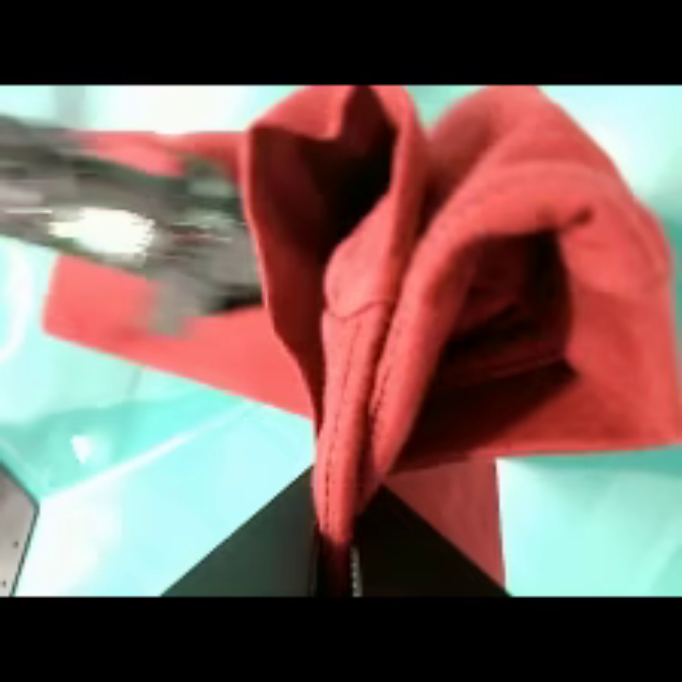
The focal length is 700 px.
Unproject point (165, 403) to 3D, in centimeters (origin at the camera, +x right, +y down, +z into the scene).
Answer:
(-10.5, 2.0, 56.4)

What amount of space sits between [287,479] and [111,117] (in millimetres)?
326

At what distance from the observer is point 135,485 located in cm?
59.9

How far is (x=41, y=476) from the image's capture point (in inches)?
27.08

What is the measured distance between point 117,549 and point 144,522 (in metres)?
0.05

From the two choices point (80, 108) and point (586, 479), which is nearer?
point (586, 479)

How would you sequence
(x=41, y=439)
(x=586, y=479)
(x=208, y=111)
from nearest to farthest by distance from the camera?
(x=586, y=479), (x=208, y=111), (x=41, y=439)

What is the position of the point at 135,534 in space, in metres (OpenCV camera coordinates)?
(-0.139, 0.135, 0.605)

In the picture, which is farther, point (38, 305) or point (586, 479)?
point (38, 305)

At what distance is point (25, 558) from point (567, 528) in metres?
0.55

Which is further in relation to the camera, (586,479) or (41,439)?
(41,439)

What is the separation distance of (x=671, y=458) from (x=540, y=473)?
6.3cm

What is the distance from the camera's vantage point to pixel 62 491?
668 millimetres

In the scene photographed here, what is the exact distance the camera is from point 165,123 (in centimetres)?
52.7

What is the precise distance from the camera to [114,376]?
1.978 ft

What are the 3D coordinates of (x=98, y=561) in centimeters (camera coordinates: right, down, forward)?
(-18.1, 16.8, 64.2)

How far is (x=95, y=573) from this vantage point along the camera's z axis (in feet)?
2.12

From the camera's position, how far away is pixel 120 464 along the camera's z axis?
609 mm

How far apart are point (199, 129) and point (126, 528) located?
1.113 feet

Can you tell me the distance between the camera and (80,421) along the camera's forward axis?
639 millimetres

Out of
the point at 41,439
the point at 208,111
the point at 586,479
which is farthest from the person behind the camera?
the point at 41,439

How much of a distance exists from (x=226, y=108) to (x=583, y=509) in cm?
34.6

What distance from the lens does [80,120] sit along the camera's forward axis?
1.931ft
